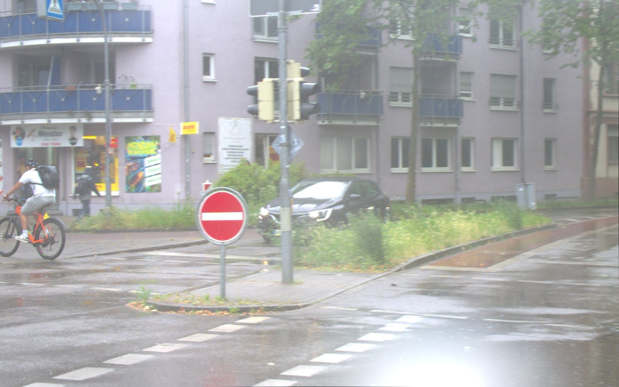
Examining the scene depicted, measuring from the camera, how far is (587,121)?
174 feet

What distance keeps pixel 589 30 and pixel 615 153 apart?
35.7ft

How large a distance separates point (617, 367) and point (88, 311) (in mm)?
6247

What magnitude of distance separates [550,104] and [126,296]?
41.0 meters

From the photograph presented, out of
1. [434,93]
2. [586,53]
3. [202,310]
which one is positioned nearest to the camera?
[202,310]

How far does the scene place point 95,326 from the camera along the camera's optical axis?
1274cm

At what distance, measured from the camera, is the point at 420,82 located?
45697 mm

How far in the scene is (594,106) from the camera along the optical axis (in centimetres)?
5355

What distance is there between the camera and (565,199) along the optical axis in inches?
2046

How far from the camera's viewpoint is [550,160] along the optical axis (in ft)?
168

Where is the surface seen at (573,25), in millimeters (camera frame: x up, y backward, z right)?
(7732, -52310, 12600)

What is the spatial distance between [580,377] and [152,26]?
31303 mm

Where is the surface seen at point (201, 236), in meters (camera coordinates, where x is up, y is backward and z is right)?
(-0.55, -13.03, -1.25)

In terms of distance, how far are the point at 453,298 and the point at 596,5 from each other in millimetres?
35354

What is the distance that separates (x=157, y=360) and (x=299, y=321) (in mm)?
1702

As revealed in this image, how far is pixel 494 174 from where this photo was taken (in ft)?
160

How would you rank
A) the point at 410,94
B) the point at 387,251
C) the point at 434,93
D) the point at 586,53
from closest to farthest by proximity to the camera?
the point at 387,251
the point at 410,94
the point at 434,93
the point at 586,53

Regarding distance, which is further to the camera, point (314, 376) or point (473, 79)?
point (473, 79)

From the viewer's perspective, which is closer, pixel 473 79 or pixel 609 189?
pixel 473 79

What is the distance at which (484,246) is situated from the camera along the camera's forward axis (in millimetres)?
22889

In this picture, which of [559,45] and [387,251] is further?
[559,45]

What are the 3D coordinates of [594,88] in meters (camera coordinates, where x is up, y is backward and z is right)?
(4.83, -53.41, 13.89)

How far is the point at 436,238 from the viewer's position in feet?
67.0
